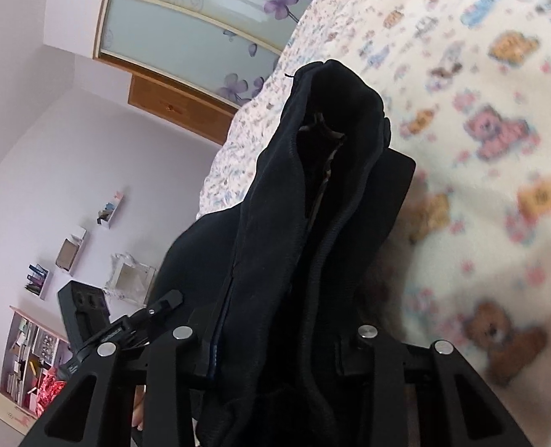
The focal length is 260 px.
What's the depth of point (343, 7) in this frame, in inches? 20.4in
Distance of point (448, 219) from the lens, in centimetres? 11.3cm
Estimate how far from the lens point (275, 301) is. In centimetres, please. 8.0cm
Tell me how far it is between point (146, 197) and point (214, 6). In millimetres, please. 2091mm
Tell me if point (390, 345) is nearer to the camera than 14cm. yes
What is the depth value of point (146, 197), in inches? 105.1in
